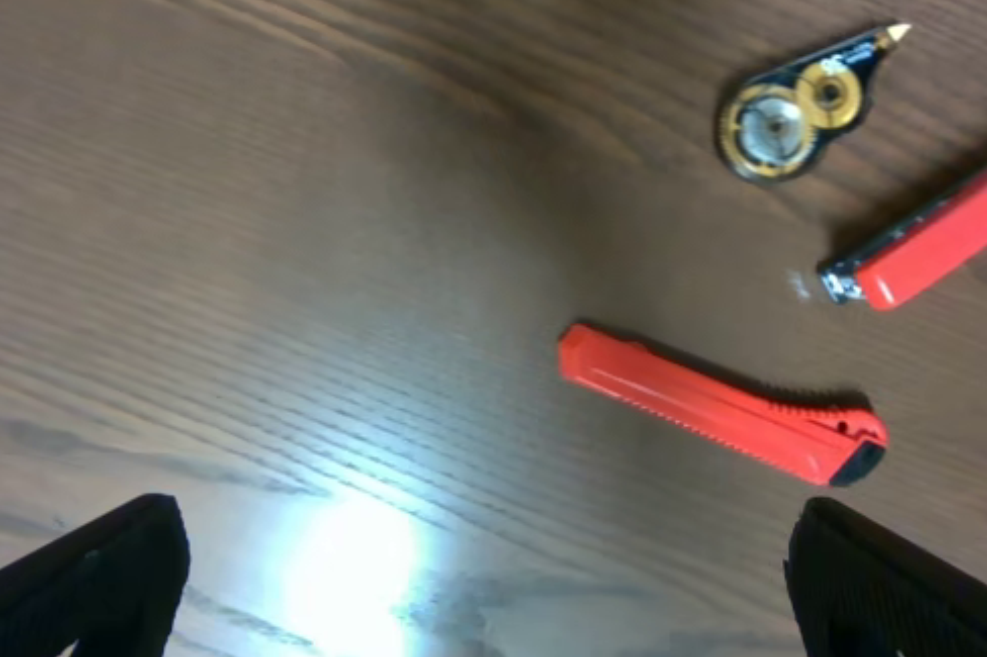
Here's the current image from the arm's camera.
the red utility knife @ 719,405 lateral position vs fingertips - Right by 10.3 centimetres
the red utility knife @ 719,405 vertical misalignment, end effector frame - Down by 9.3 centimetres
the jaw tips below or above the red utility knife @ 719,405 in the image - Below
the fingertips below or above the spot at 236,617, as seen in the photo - Above
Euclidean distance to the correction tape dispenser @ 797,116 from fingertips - 25.5 centimetres
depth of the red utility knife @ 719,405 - 28.2 centimetres
